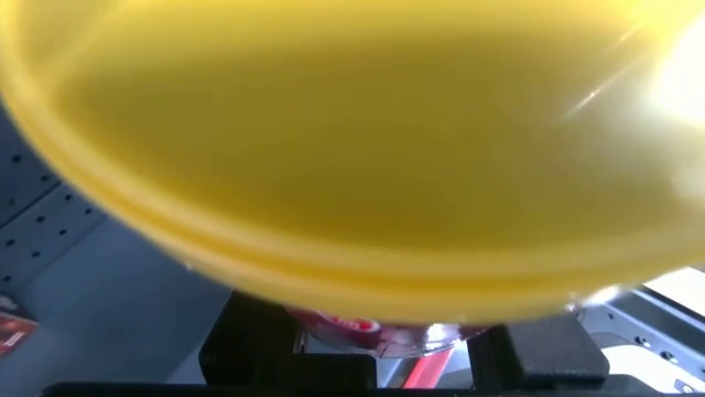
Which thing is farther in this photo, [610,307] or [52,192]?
[610,307]

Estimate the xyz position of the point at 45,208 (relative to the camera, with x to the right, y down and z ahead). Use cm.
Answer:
(-24.7, 0.7, 28.7)

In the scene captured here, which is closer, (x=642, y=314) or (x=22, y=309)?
(x=22, y=309)

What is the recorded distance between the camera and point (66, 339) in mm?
277

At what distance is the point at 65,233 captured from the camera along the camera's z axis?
1.013 feet

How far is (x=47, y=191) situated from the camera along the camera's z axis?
28.2cm

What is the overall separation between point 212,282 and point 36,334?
13.6cm

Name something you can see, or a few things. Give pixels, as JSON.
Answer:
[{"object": "yellow lid", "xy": [353, 165]}]

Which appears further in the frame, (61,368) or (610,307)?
(610,307)

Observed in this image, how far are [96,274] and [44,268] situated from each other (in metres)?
0.046

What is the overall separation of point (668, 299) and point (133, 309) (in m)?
0.507

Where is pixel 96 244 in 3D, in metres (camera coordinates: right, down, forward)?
(-0.230, 0.039, 0.319)

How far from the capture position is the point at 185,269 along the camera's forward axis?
0.304 metres

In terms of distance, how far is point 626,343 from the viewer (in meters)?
0.370

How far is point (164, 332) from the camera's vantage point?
278 millimetres

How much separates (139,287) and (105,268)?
0.127 feet

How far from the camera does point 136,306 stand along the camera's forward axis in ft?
0.949

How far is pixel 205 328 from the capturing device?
0.279 meters
